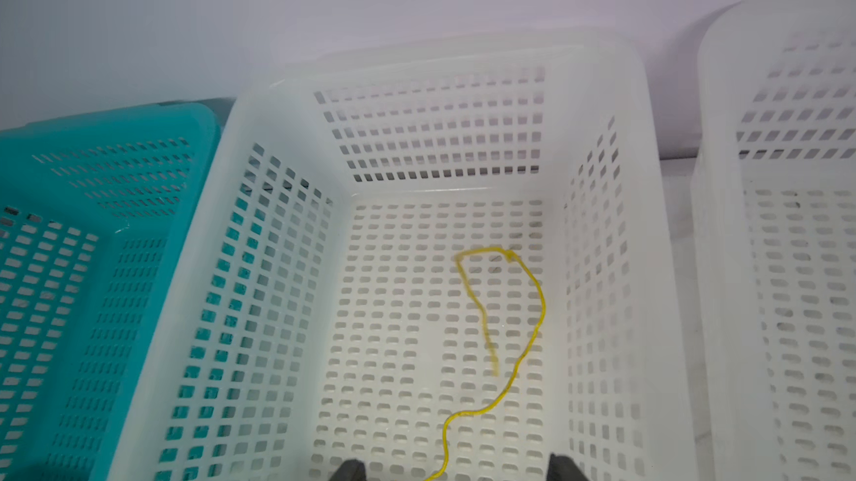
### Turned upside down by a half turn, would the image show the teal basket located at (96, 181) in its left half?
no

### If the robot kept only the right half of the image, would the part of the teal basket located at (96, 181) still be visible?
no

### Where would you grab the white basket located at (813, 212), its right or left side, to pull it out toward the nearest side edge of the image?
right

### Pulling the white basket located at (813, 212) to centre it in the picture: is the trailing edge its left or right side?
right

